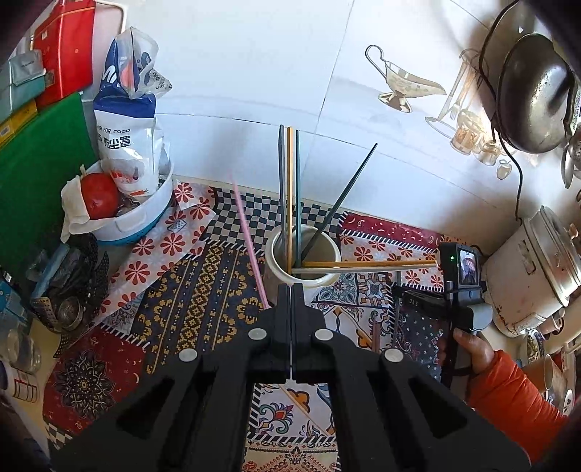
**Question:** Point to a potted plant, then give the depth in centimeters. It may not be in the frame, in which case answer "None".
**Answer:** None

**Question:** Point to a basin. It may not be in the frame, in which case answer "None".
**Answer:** column 138, row 222

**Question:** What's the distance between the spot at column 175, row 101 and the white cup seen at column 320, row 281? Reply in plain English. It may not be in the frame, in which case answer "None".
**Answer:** Estimated: 33.8cm.

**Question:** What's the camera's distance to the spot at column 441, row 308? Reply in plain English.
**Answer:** Around 22.4cm.

